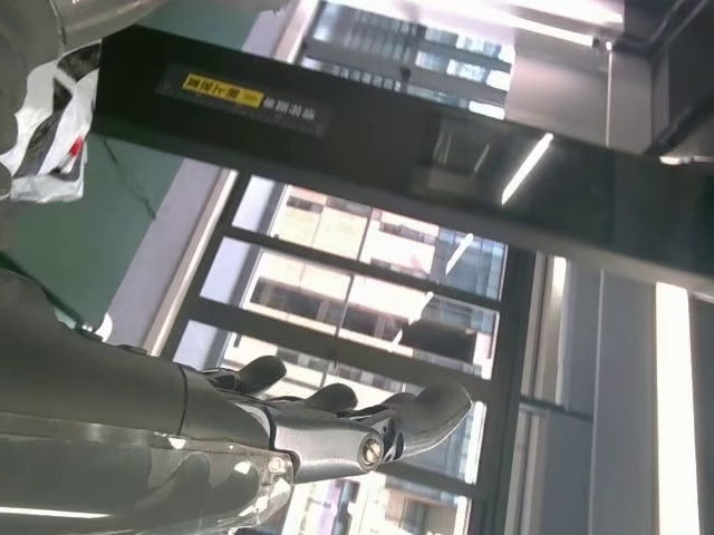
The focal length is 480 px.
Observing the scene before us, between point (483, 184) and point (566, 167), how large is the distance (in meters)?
0.10

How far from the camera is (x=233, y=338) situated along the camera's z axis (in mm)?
3338

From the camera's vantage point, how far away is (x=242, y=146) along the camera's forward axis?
552 millimetres

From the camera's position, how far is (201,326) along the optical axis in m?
3.35

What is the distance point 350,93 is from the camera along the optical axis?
0.59 m

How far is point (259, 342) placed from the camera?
3.33m

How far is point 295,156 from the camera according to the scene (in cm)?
55.5

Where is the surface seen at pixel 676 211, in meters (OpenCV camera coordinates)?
(0.359, -0.063, 0.550)

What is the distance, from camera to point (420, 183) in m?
0.55

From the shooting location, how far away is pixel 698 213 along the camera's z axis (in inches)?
21.67

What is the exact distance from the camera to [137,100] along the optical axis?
55.5 cm

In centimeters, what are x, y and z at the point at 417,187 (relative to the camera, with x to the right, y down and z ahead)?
(6.8, -9.0, 54.6)

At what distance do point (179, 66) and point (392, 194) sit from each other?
310 millimetres

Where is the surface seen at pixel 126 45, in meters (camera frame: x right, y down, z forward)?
(-0.287, -0.277, 0.587)
